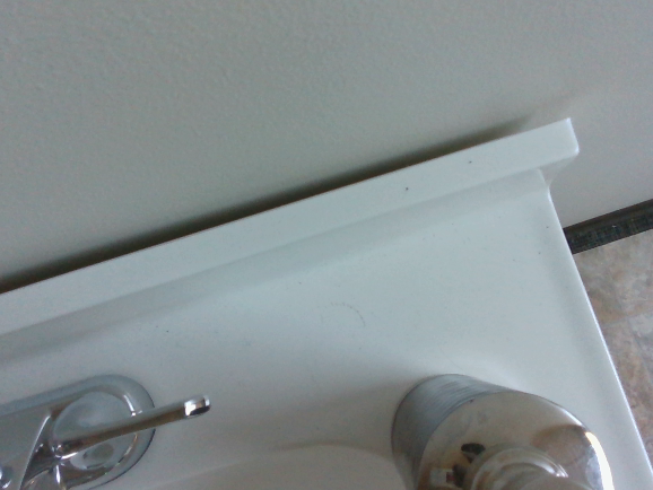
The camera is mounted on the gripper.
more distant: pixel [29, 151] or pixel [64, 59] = pixel [29, 151]
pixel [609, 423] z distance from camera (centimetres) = 36.0
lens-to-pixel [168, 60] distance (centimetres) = 17.2
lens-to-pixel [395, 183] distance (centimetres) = 31.5
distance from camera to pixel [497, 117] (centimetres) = 30.8
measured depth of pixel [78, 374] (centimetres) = 36.3
